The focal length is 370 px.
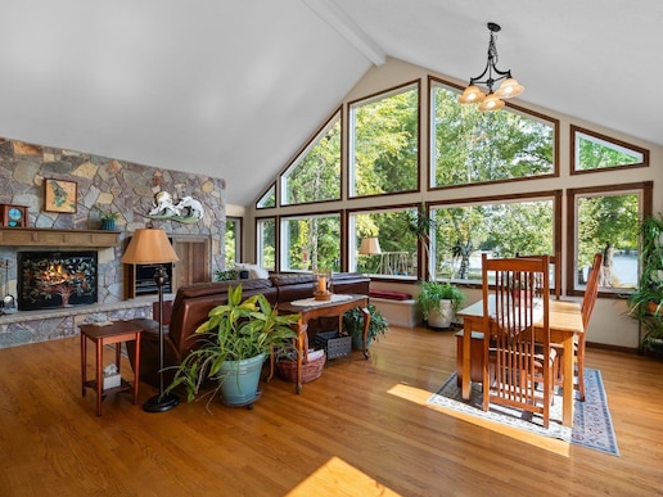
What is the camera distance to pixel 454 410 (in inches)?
112

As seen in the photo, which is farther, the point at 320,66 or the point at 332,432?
the point at 320,66

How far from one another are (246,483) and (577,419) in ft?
7.77

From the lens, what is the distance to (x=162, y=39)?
4.45 meters

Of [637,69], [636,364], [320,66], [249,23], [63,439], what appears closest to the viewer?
[63,439]

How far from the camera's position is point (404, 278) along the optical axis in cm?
647

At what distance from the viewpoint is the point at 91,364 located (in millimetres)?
3792

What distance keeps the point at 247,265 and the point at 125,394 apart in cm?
518

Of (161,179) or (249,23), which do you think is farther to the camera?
(161,179)

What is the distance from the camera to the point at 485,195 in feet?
18.3

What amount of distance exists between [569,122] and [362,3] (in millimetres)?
3124

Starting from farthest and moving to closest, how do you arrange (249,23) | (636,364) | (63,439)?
(249,23)
(636,364)
(63,439)

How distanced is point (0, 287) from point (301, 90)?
5.33m

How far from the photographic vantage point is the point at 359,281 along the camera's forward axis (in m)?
4.91

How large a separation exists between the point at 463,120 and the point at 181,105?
14.8 ft

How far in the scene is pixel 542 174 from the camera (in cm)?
512

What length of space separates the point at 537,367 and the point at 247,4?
501 centimetres

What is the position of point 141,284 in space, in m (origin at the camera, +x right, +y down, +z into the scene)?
(-3.22, 0.60, 6.18)

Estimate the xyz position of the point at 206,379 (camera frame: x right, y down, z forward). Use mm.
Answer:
(-1131, 1177, 3308)

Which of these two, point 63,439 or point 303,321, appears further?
point 303,321

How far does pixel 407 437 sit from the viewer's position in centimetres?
245

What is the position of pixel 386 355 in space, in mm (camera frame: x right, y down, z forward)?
(625, 1223, 4255)

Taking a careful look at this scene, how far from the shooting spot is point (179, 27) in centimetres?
441
